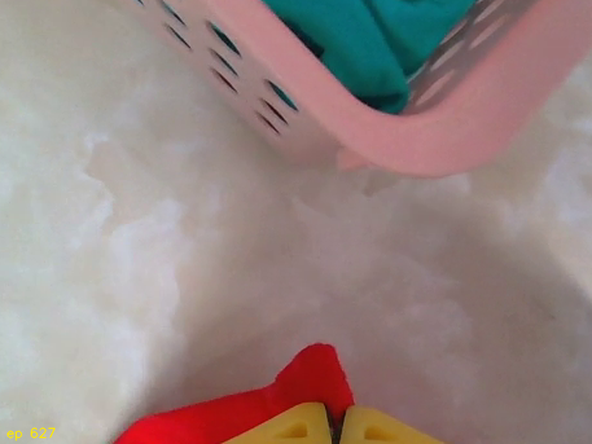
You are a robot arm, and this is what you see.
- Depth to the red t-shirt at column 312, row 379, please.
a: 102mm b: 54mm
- a: 102mm
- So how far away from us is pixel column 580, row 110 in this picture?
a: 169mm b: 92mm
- a: 169mm
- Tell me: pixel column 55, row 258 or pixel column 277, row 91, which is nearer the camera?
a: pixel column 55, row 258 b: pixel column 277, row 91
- b: pixel column 277, row 91
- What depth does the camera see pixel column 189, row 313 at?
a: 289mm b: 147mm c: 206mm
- b: 147mm
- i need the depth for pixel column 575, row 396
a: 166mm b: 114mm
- a: 166mm
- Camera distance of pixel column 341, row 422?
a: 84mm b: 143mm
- a: 84mm
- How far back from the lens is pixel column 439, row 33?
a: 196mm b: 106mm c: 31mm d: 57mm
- b: 106mm
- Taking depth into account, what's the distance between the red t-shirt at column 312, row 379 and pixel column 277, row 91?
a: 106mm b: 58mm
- b: 58mm
